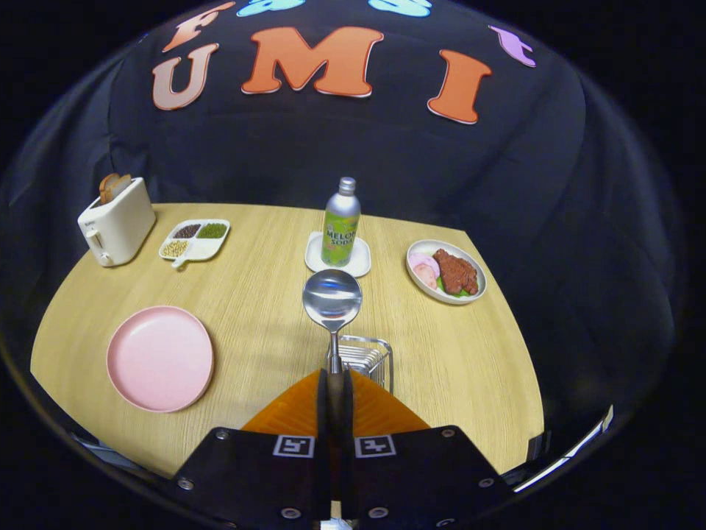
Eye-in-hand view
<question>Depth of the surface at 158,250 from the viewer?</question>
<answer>0.448m</answer>
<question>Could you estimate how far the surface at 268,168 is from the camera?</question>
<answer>0.659m</answer>
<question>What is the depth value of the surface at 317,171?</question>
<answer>0.667m</answer>
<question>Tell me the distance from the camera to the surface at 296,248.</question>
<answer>0.532m</answer>
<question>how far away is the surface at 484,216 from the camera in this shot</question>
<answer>0.731m</answer>
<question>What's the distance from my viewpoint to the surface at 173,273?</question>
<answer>0.406m</answer>
